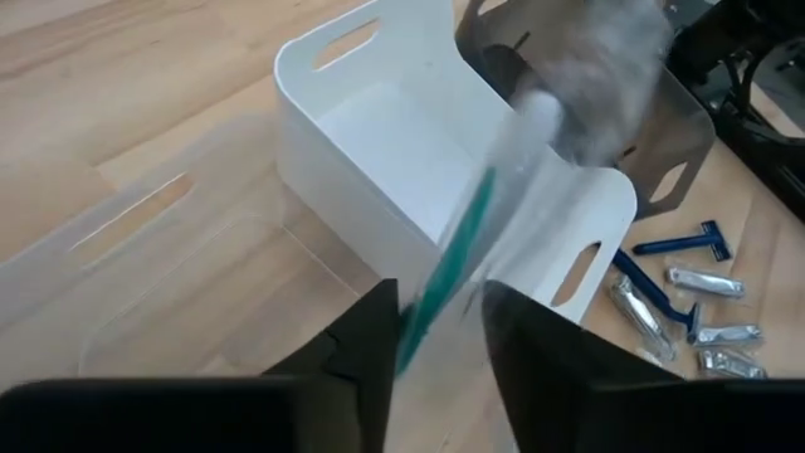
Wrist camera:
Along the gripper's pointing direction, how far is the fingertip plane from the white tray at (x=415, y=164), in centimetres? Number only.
18.5
